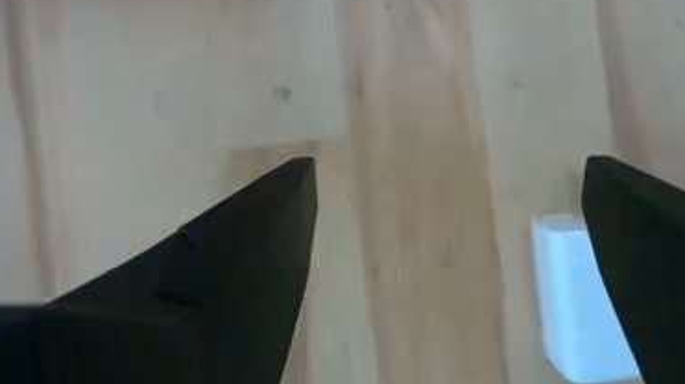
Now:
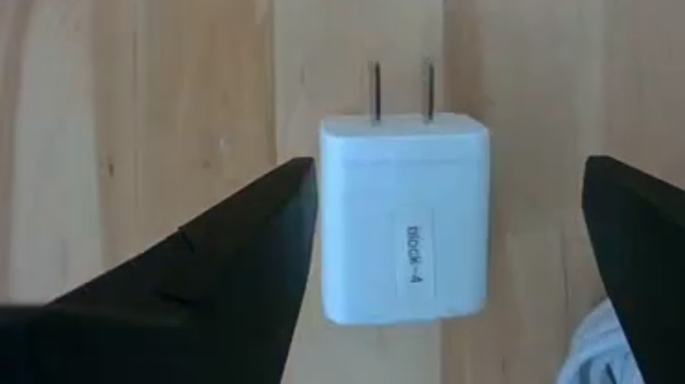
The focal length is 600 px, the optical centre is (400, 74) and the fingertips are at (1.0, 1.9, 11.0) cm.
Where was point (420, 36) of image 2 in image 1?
[595, 144]
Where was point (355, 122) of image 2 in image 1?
[563, 219]
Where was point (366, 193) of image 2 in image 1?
[587, 275]
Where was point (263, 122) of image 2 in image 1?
[485, 227]
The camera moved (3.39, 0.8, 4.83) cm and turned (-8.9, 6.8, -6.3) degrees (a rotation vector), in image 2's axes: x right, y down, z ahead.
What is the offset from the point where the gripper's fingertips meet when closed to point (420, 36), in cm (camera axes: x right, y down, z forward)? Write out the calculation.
In image 1: (595, 144)
Lens distortion: small
Without the rotation = (595, 144) rotated by (8.9, -6.8, 6.3) degrees = (514, 66)
Parallax in x = 514 − 420 = 94 px
Pixels from centre = 514 − 400 = 114 px
Depth = (focal length × move right − pixels from centre × move ahead) ÷ parallax = (600 × 3.39 − 114 × 4.83) ÷ 94 = (2034 − 550.62) ÷ 94 = 1483.38 ÷ 94 = 15.8 cm
Right of the camera = (x − centre x) × depth ÷ focal length = (420 − 400) × 15.8 ÷ 600 = 0.5 cm
Down from the camera = (y − centre y) × depth ÷ focal length = (36 − 74) × 15.8 ÷ 600 = -1.0 cm
Offset = (right, down, depth) − fingertips = (0.5, -1.0, 15.8) − (1.0, 1.9, 11.0) = (-0.5, -2.9, 4.8) cm
Between the fingers? no
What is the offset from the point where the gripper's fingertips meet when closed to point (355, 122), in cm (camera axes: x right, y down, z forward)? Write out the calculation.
In image 1: (563, 219)
Lens distortion: small
Without the rotation = (563, 219) rotated by (8.9, -6.8, 6.3) degrees = (474, 133)
Parallax in x = 474 − 355 = 119 px
Pixels from centre = 474 − 400 = 74 px
Depth = (focal length × move right − pixels from centre × move ahead) ÷ parallax = (600 × 3.39 − 74 × 4.83) ÷ 119 = (2034 − 357.42) ÷ 119 = 1676.58 ÷ 119 = 14.1 cm
Right of the camera = (x − centre x) × depth ÷ focal length = (355 − 400) × 14.1 ÷ 600 = -1.1 cm
Down from the camera = (y − centre y) × depth ÷ focal length = (122 − 74) × 14.1 ÷ 600 = 1.1 cm
Offset = (right, down, depth) − fingertips = (-1.1, 1.1, 14.1) − (1.0, 1.9, 11.0) = (-2.1, -0.8, 3.1) cm
Between the fingers? no
